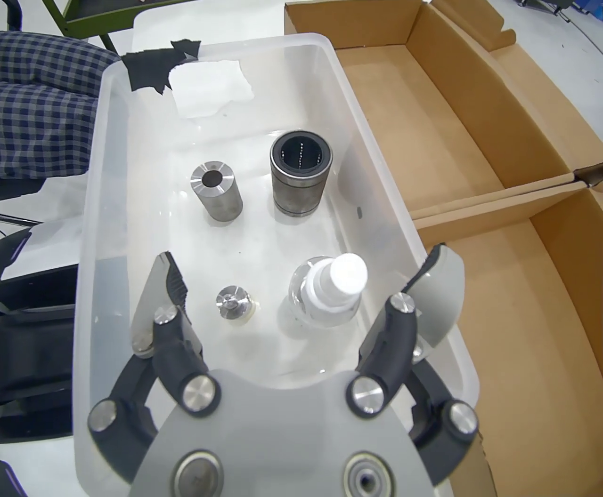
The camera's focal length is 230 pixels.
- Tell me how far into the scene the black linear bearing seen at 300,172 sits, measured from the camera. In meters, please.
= 0.176
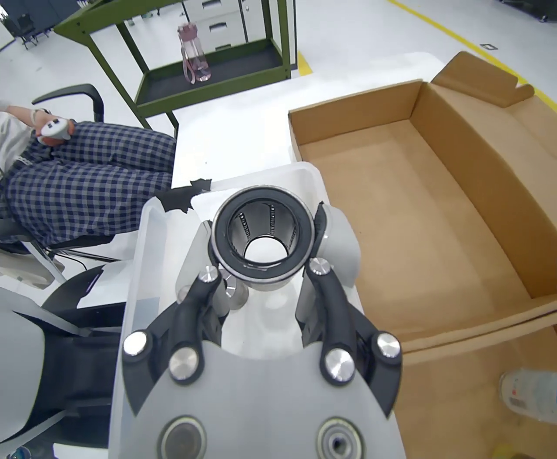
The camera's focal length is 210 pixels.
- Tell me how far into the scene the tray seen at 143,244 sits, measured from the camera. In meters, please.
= 0.211
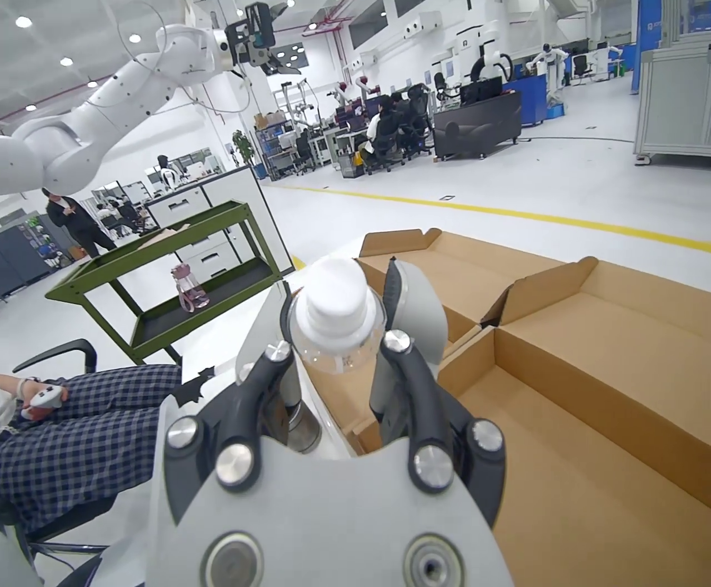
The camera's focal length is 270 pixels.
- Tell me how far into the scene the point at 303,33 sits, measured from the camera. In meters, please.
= 6.052
